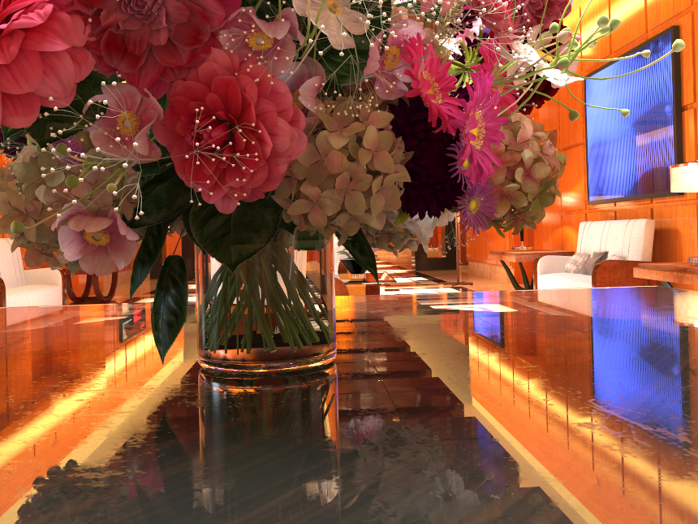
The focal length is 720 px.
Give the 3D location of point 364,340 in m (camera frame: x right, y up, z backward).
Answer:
(0.02, -0.10, -0.88)

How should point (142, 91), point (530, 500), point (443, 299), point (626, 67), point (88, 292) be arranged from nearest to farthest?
point (530, 500), point (142, 91), point (443, 299), point (626, 67), point (88, 292)

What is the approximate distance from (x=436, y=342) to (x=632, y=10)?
710 centimetres

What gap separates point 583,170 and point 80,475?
335 inches

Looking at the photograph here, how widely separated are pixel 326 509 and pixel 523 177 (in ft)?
1.29

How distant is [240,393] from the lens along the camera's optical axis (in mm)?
605

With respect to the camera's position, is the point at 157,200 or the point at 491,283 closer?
the point at 157,200

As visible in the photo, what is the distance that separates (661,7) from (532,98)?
6.52 metres

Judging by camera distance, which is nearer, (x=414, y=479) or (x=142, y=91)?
(x=414, y=479)

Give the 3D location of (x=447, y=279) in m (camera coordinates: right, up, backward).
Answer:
(1.78, -0.32, -13.00)

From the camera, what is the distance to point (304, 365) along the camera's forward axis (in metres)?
0.69

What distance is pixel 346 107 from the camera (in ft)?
1.75

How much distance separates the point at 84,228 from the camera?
1.70ft

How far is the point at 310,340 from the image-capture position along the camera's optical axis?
69cm

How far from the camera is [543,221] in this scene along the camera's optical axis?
983cm

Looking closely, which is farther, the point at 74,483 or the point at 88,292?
the point at 88,292

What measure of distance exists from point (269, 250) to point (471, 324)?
0.52 meters

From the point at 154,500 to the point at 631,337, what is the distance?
64cm

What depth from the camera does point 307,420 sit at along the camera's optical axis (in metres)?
0.51

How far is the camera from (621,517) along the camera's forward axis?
33 cm

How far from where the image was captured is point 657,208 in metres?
6.60

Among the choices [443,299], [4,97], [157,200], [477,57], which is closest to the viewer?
[4,97]

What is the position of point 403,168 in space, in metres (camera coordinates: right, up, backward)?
(0.04, 0.07, -0.56)
